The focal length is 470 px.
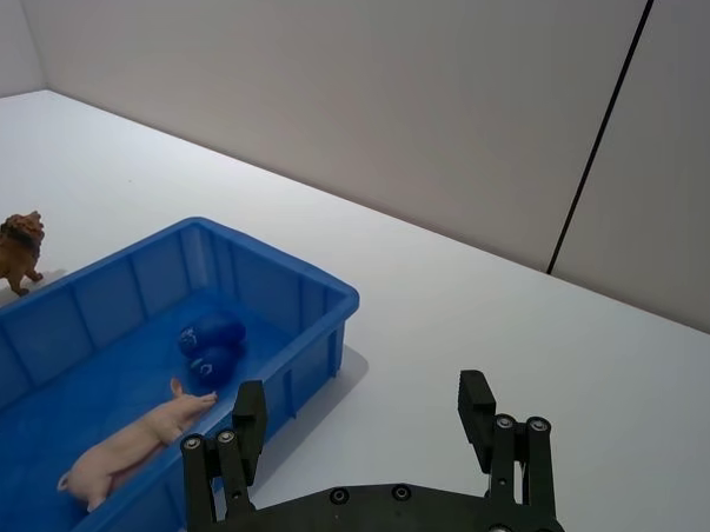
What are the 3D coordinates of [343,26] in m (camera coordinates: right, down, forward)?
(-0.013, -0.259, 0.501)

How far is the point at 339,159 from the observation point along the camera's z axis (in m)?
0.58

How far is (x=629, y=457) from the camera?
1.022 feet

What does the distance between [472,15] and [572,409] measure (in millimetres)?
347

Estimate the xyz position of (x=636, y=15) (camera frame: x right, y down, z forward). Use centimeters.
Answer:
(21.3, -19.0, 35.4)

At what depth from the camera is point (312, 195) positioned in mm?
588

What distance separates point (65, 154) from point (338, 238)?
43.7 cm

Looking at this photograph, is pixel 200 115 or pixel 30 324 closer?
pixel 30 324

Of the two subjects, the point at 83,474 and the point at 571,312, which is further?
the point at 571,312

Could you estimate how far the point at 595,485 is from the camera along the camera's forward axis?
0.962 ft

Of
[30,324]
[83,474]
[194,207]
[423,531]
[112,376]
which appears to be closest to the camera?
[423,531]

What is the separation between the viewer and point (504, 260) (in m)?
0.50

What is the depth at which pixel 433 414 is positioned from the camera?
0.33 m

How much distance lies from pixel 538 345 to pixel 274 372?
24.1cm

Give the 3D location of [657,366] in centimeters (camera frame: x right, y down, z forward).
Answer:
(25.0, 8.3, 38.3)

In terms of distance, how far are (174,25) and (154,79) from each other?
107 mm

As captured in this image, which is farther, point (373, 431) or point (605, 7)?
point (605, 7)

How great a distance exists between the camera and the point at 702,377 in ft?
1.23

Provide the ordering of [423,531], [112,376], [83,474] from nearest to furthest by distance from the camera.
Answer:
1. [423,531]
2. [83,474]
3. [112,376]

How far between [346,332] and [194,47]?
47.7 centimetres

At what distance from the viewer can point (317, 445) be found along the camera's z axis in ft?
1.00

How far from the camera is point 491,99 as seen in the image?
0.45 metres

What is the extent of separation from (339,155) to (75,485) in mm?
440
